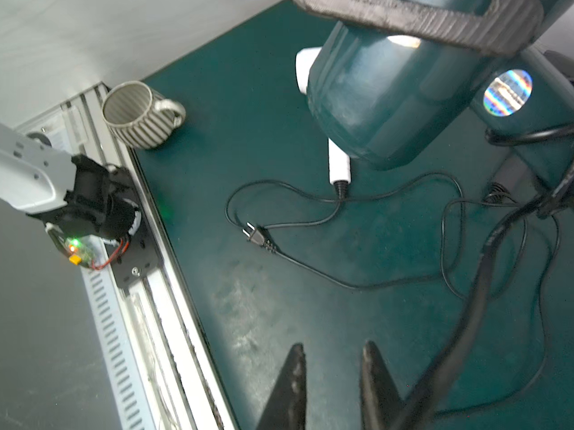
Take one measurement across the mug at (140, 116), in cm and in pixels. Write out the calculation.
Physical size ≈ 9.7 cm
Edges: (125, 143), (155, 91)
Size in the image = sqrt((155 - 125)^2 + (143 - 91)^2) = 60 px
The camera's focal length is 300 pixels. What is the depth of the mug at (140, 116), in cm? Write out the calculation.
Distance = focal length * physical size / size in the image = 300 * 9.7 / 60 = 48.5 cm
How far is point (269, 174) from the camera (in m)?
0.530
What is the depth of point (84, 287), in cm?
48.4
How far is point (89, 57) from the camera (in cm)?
58.1
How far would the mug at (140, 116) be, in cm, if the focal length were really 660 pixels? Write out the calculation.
Distance = focal length * physical size / size in the image = 660 * 9.7 / 60 = 106.7 cm
